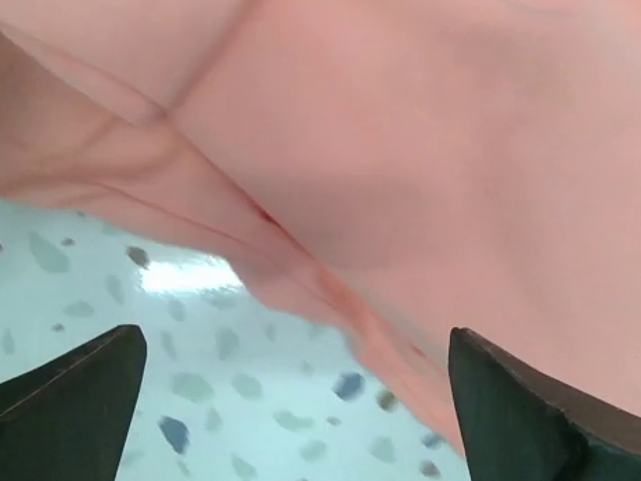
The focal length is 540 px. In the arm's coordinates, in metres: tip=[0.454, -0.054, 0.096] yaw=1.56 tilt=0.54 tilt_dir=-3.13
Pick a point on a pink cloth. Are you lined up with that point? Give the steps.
Pink cloth: at (486, 115)
Where the gripper would land: (304, 244)
Gap right in the image ≈ 0.075 m
Gap up in the image ≈ 0.055 m
Image right, in the arm's axes = (cos(yaw), sin(yaw)) = (cos(1.56), sin(1.56)) = (0.011, 1.000)
Image up, in the arm's axes = (-sin(yaw), cos(yaw)) = (-1.000, 0.011)
Move = gap right · image right + gap up · image up = 0.075 · (0.011, 1.000) + 0.055 · (-1.000, 0.011) = (-0.054, 0.076) m
New position = tip + move = (0.454, -0.054) + (-0.054, 0.076) = (0.400, 0.022) m
Distance to move = √((-0.054)² + 0.076²) = 0.093 m
Lined up (within 0.02 m)? 0.093 ≥ 0.02, so no
